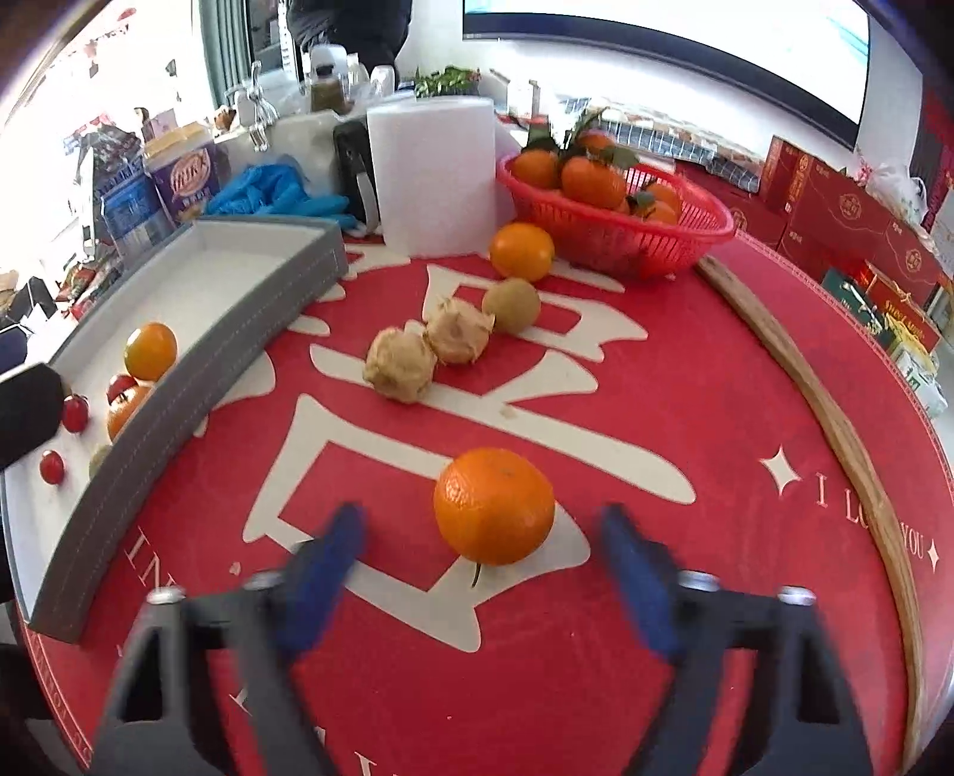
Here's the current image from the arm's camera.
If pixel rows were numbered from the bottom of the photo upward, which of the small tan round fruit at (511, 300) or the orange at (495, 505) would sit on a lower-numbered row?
the orange
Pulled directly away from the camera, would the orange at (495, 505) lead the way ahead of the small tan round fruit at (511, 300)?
no
